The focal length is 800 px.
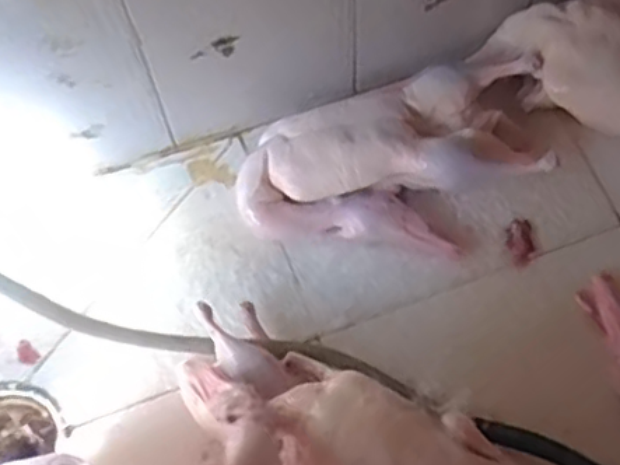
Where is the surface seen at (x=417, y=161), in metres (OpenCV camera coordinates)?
(0.102, -0.066, 0.754)

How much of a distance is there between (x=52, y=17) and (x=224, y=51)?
0.16 m

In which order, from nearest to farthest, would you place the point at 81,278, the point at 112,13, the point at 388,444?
the point at 388,444 < the point at 112,13 < the point at 81,278

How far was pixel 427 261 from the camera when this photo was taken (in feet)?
2.59

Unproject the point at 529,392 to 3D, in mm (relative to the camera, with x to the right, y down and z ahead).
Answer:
(205, 149, 722)

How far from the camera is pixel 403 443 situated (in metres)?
0.57

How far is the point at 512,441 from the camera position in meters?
0.62

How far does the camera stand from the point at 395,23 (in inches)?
31.63

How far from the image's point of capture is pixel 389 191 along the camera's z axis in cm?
78.8

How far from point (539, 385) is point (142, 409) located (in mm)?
369

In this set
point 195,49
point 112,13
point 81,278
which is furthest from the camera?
point 81,278

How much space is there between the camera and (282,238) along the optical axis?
2.640 feet

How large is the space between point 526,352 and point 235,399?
0.30 metres

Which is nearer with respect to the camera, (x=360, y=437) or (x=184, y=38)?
(x=360, y=437)

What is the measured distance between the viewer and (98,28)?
688 mm

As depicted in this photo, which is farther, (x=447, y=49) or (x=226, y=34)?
(x=447, y=49)

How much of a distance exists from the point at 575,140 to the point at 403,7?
22.6cm

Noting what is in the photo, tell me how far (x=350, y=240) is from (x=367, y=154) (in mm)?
86

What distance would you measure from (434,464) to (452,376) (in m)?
0.20

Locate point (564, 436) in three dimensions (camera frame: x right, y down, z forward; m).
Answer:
(0.231, 0.184, 0.694)

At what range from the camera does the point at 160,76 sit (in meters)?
0.76

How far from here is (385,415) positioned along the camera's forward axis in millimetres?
587
